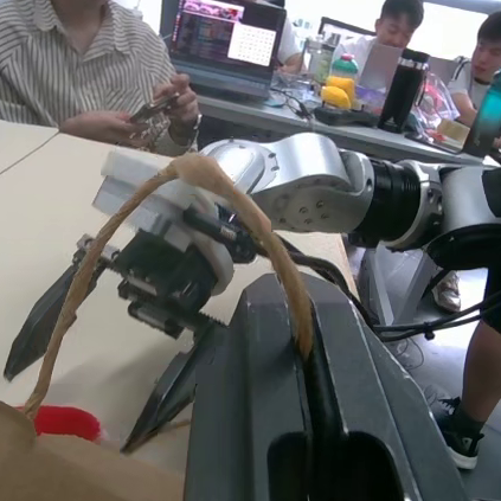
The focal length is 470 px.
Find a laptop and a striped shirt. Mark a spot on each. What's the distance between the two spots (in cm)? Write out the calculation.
Laptop: at (226, 38), depth ≈ 120.6 cm
Striped shirt: at (29, 78), depth ≈ 89.5 cm
Difference across the image ≈ 43.6 cm
Depth difference = 120.6 - 89.5 = 31.1 cm
Total distance = sqrt(difference across the image^2 + depth difference^2) = sqrt(43.6^2 + 31.1^2) = 53.6 cm
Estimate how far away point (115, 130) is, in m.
0.927
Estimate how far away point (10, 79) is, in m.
0.880
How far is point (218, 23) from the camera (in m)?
1.194
